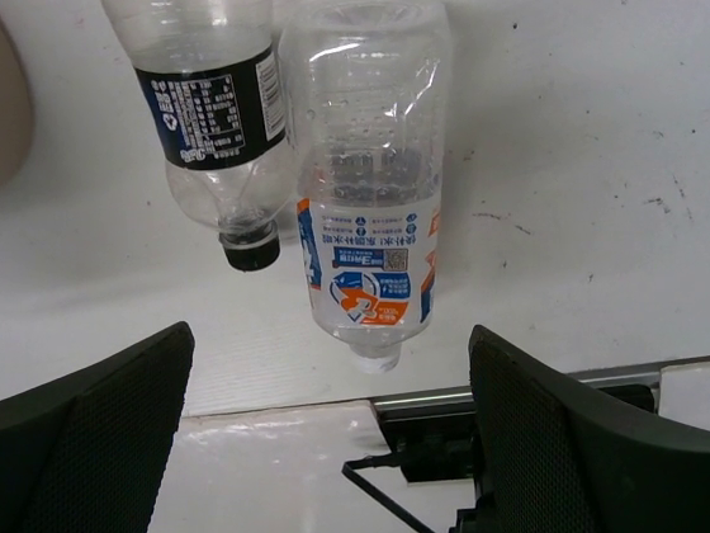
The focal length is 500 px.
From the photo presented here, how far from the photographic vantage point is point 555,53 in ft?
0.724

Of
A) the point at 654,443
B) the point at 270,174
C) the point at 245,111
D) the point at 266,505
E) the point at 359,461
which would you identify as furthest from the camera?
the point at 266,505

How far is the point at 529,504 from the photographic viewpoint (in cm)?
9.5

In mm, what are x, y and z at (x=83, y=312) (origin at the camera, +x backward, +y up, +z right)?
(-367, -35, -204)

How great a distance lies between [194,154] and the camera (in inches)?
8.10

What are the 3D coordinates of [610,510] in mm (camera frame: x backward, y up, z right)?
(-65, -33, 34)

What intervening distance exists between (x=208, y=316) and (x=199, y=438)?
0.533ft

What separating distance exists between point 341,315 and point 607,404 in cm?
16.6

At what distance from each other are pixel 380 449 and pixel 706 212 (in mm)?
296

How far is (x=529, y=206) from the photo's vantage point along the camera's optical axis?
0.881 ft

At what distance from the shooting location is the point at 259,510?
1.749 feet

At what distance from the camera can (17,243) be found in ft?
1.082

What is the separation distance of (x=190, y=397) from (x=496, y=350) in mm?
360

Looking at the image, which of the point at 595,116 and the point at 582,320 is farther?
the point at 582,320

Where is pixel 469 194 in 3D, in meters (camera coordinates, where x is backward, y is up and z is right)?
(-0.269, 0.038, 0.062)

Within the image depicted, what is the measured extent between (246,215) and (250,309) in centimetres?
12.7

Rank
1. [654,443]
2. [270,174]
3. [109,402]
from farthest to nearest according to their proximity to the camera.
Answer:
[270,174] → [109,402] → [654,443]

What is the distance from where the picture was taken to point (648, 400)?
1.132ft

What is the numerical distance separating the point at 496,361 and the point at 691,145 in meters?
0.192

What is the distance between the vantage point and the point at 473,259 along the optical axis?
0.966 feet

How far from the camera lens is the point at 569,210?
10.50 inches

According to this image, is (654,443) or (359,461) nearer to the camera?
(654,443)

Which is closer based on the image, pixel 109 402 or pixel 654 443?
pixel 654 443
